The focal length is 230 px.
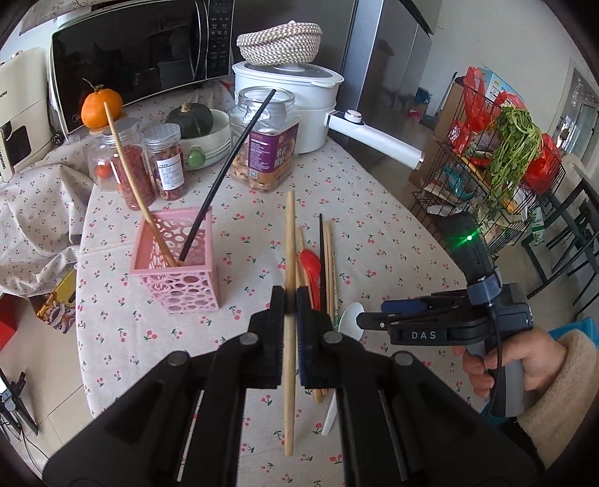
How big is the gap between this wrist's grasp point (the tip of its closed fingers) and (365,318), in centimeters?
13.0

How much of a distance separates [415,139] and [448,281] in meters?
1.848

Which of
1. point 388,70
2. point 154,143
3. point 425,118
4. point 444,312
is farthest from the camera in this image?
point 425,118

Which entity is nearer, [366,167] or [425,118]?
[366,167]

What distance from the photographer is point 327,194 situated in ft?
1.358

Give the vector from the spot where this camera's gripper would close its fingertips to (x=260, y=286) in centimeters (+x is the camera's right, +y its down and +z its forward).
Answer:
(-3.7, 2.9, 15.2)

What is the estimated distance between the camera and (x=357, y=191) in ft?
1.419

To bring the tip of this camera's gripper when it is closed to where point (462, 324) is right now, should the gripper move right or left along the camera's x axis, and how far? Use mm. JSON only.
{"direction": "right", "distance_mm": 122}

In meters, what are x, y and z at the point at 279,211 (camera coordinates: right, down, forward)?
(-0.016, -0.039, 0.370)

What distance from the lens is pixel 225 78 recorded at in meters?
0.595

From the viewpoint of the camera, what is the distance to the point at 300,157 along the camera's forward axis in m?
0.481

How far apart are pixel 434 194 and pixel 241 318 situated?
0.597 m

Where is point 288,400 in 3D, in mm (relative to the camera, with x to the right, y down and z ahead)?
(-1, 94, 107)

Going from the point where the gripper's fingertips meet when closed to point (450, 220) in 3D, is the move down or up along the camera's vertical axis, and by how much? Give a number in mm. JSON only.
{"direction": "up", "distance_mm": 46}

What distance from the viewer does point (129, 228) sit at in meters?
0.303

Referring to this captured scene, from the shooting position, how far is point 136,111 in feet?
1.342

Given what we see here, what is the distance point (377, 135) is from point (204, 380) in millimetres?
453

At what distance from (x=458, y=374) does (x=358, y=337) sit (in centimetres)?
17.3

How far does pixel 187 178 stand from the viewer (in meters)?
0.393

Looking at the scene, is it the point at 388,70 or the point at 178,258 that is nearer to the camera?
the point at 178,258

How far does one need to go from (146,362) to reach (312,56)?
567 millimetres

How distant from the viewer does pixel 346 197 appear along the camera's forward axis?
0.417 meters

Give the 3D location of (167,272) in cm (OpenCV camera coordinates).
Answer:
(-10.1, 3.1, 17.1)

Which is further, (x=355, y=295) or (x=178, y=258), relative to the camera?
(x=355, y=295)

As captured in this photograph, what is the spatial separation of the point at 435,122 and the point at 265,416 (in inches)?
108.68

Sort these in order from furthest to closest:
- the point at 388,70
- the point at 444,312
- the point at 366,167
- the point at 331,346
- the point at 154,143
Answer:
the point at 366,167 > the point at 388,70 > the point at 154,143 > the point at 444,312 > the point at 331,346

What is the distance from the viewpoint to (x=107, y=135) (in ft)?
0.719
